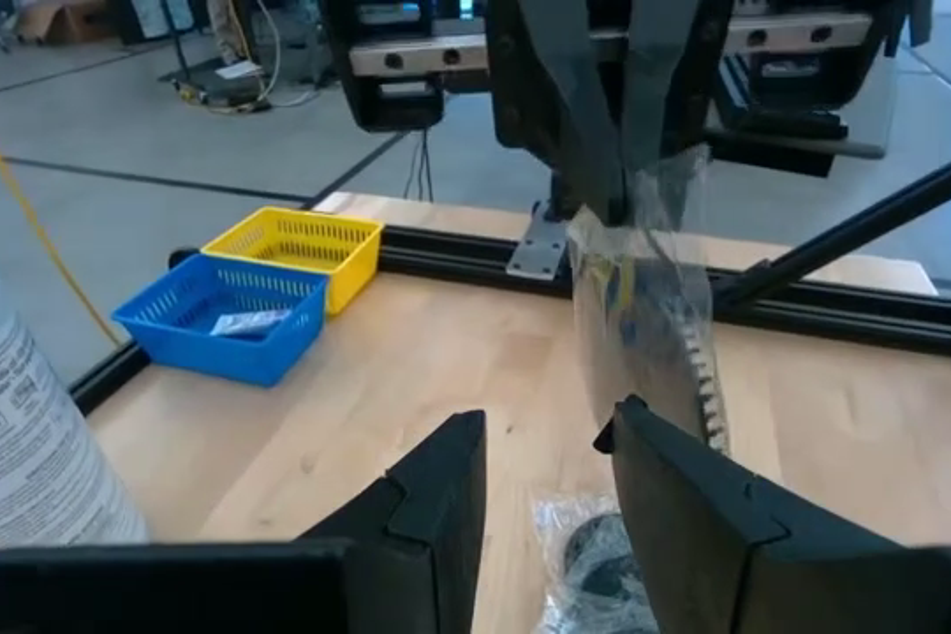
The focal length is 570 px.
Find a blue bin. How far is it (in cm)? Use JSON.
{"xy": [212, 287], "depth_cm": 57.4}
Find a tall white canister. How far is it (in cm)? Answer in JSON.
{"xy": [23, 486], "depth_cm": 26.7}
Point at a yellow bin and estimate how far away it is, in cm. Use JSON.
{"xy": [321, 243], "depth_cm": 64.5}
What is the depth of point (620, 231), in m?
0.152
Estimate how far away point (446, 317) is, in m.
0.577
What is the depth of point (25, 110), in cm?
423.0
